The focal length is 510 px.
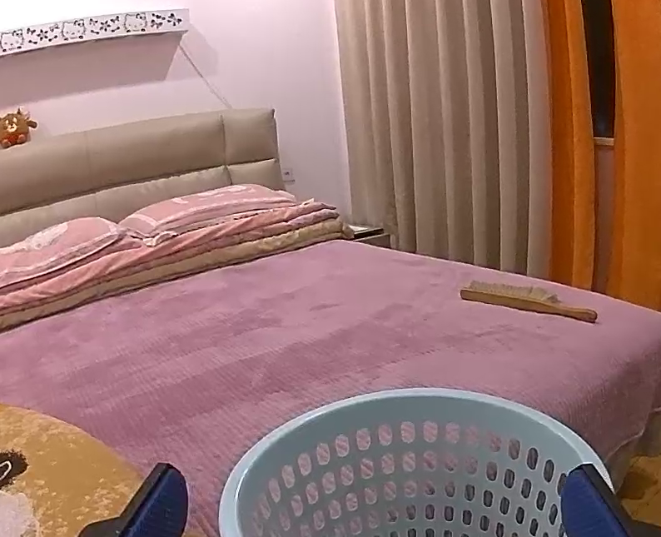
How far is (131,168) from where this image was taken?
2109 mm

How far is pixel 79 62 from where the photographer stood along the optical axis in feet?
6.69

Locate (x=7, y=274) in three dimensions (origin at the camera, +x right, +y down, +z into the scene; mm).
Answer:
(-1047, -18, 1430)

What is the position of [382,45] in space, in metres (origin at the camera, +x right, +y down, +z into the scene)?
(0.229, -1.093, 2.330)

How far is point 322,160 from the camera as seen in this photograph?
2785mm

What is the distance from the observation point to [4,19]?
5.798 feet

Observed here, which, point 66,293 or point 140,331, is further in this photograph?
point 66,293

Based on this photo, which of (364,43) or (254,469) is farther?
(364,43)

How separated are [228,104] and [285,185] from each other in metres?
0.53

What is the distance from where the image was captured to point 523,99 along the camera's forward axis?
69.76 inches

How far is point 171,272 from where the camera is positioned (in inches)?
65.24

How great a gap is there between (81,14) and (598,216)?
234.9 cm

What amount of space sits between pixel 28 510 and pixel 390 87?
2.34 metres

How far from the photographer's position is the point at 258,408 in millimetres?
759

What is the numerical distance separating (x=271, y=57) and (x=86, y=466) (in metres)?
2.58

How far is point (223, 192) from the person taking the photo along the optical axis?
78.06 inches

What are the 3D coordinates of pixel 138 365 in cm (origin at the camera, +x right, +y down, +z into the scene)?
(-39.3, 18.5, 98.0)

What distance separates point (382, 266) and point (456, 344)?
2.119ft

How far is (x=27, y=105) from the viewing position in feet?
6.39

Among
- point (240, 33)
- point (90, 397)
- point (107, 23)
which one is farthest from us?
point (240, 33)

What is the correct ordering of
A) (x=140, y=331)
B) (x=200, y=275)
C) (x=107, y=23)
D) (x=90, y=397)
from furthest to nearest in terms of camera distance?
(x=107, y=23) → (x=200, y=275) → (x=140, y=331) → (x=90, y=397)

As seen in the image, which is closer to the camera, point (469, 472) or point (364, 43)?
point (469, 472)

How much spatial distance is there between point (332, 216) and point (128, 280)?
2.767ft
